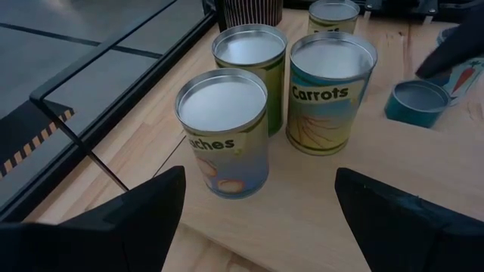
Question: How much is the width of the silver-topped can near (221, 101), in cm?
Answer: Roughly 5.8 cm.

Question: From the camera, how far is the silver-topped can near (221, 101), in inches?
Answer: Roughly 7.0 in.

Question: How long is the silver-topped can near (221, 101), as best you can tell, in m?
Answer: Roughly 0.115 m.

